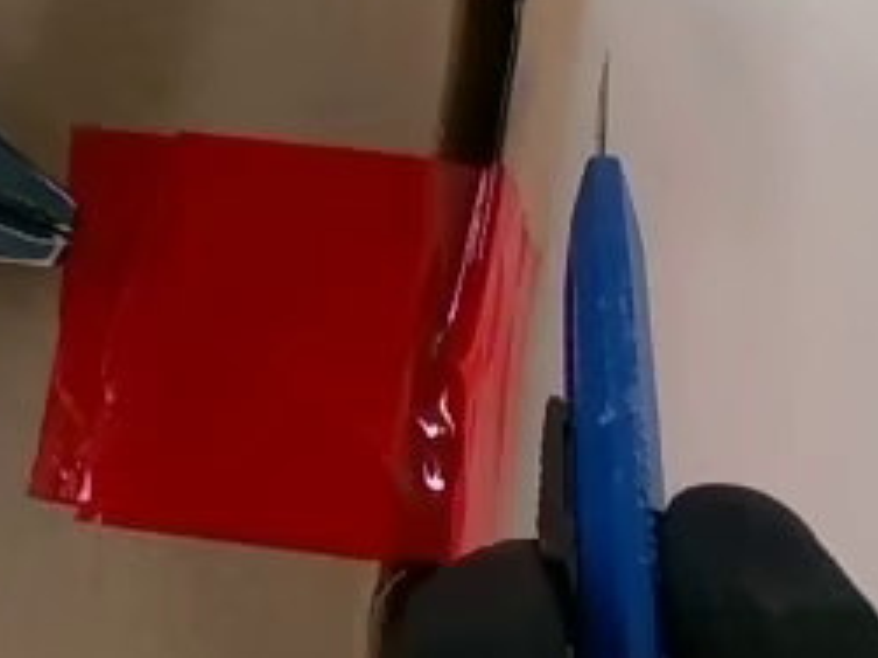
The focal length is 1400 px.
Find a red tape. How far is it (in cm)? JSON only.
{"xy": [271, 337], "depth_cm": 14.5}
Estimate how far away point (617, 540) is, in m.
0.083
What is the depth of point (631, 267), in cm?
10.7
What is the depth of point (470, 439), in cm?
14.3
